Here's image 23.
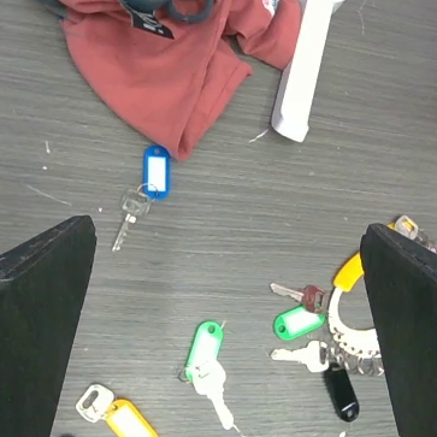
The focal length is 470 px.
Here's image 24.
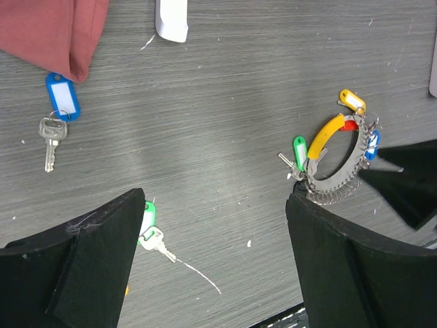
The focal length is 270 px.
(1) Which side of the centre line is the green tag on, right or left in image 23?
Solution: right
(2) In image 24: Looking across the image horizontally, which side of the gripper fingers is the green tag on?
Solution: right
